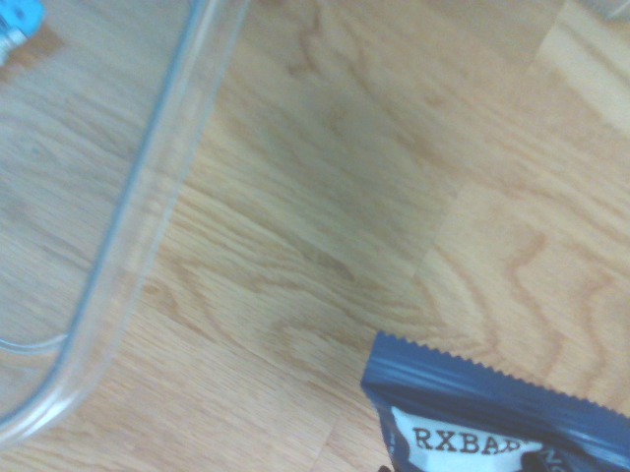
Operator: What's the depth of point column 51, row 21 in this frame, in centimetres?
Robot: I'd say 21.5 centimetres.
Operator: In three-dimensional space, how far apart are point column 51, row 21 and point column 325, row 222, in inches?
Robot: About 4.8 inches, straight-line.
